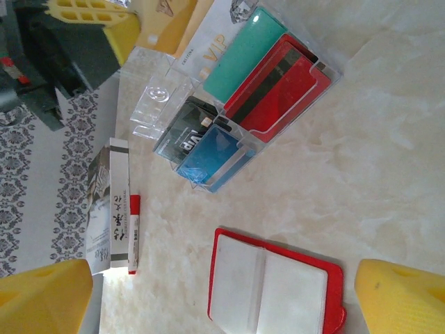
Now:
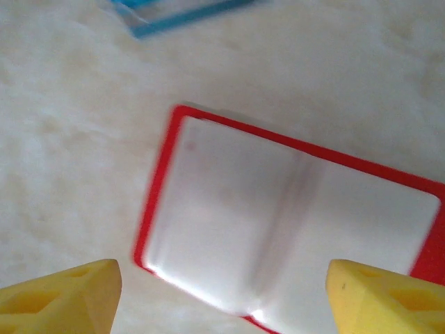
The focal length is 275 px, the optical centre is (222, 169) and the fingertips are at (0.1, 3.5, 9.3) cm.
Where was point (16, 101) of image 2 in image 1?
[176, 240]
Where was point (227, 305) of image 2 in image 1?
out of view
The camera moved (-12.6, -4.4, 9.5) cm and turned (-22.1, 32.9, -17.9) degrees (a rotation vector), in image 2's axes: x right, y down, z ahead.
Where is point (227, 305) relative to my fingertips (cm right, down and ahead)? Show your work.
Match in image 1: out of view, so can't triangulate
Depth ≈ 15.3 cm
Right of the camera = (x - centre x) × depth / focal length = (227 - 222) × 15.3 / 275 = 0.3 cm
Down from the camera = (y - centre y) × depth / focal length = (305 - 169) × 15.3 / 275 = 7.6 cm
Offset = (right, down, depth) - fingertips = (0.3, 7.6, 15.3) - (0.1, 3.5, 9.3) = (0.2, 4.1, 6.0) cm
Between the fingers? no
